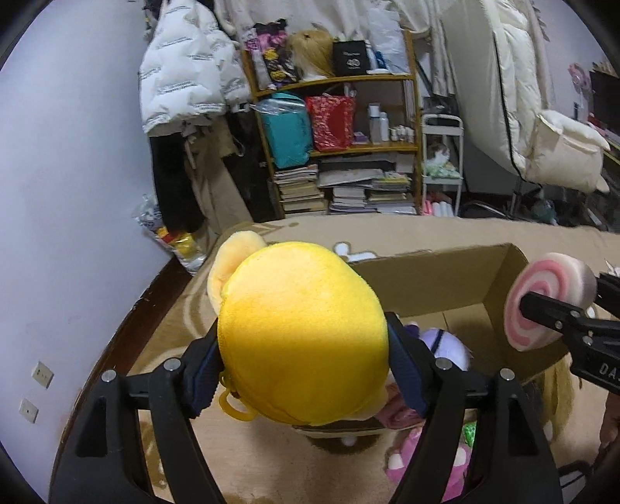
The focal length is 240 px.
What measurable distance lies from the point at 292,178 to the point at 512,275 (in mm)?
960

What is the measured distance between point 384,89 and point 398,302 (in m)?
1.136

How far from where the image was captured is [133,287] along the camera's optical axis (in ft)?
3.011

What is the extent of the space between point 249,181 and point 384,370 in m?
1.143

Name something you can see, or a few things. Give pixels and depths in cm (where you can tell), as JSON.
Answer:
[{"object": "round yellow plush toy", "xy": [302, 330], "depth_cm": 8.7}, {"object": "purple-white plush", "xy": [446, 345], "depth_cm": 19.4}, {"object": "pink plush", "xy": [407, 449]}, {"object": "open cardboard box", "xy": [426, 279], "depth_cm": 23.0}]

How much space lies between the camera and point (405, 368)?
7.5 cm

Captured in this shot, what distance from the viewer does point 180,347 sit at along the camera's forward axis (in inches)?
12.21

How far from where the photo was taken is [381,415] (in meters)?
0.104

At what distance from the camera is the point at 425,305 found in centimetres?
26.0

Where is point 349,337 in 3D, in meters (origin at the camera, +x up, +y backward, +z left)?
(-0.033, -0.088, -0.017)

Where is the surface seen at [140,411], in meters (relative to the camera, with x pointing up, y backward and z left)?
(-0.219, -0.214, 0.230)

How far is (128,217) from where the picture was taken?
867 mm

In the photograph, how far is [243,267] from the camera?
0.100m

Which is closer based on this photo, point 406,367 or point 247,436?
point 406,367

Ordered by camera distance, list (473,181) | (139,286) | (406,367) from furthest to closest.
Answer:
(473,181)
(139,286)
(406,367)

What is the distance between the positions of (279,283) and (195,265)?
1.146 meters

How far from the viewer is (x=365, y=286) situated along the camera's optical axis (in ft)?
0.345

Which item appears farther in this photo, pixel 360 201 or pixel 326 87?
pixel 360 201
